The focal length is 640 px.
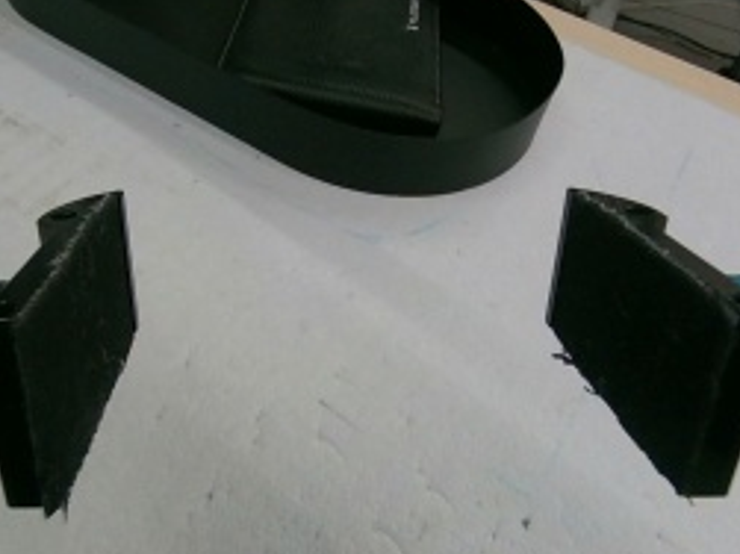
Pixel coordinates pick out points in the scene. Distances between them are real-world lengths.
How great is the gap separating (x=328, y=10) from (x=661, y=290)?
0.261m

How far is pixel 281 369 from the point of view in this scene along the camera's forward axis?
0.198 meters

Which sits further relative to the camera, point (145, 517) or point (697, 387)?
point (145, 517)

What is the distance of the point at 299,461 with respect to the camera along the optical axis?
18.1 cm

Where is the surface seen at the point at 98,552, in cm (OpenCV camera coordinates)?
(-6.8, 6.9, 15.4)

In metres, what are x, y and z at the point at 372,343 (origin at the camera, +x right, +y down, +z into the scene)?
(0.000, 0.022, 0.212)

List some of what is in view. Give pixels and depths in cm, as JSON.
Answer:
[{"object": "tray", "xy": [493, 154], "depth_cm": 25.8}]

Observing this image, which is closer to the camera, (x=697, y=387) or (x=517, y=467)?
(x=697, y=387)

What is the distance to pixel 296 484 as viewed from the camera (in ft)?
0.578

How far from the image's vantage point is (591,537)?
0.185 m

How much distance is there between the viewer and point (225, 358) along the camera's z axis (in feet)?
0.645

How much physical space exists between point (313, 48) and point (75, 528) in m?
0.217

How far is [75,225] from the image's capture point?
9.0 cm

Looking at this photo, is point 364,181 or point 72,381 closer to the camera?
point 72,381

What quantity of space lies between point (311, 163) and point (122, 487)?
13.9 cm

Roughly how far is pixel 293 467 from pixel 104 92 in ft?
0.606

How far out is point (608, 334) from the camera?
10.1 centimetres

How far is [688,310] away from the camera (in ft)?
0.276
